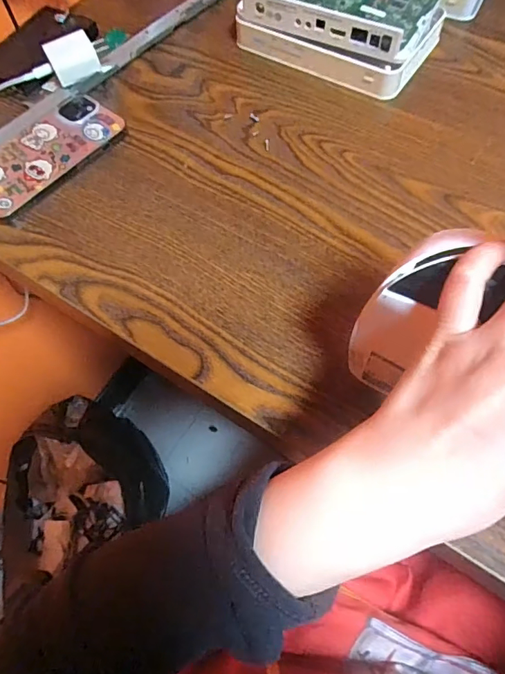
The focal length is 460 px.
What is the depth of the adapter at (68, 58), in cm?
43.5
